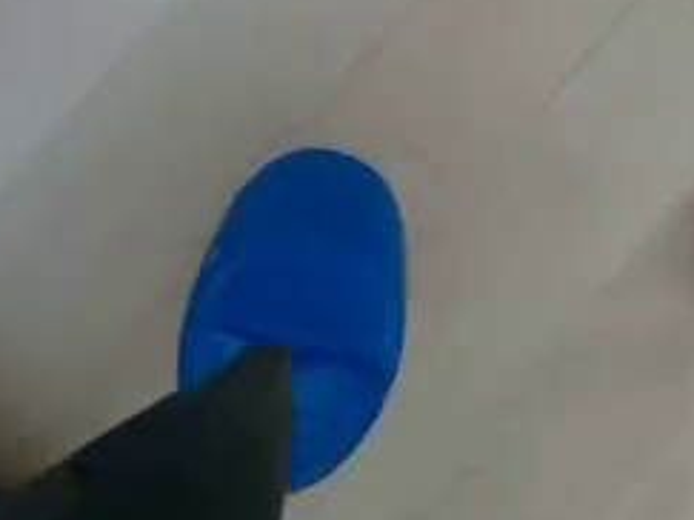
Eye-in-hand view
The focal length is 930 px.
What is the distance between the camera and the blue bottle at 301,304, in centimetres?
Maybe 17.8 cm.
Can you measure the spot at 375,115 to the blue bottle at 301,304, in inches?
Looks like 3.6 in.
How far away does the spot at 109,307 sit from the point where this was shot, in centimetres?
Estimated at 25.6 cm.
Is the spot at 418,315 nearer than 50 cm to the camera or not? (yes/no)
Yes.
